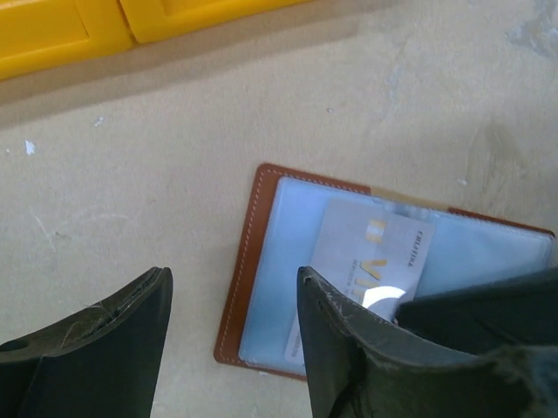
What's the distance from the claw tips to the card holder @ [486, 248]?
0.138 m
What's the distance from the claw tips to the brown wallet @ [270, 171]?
0.065 m
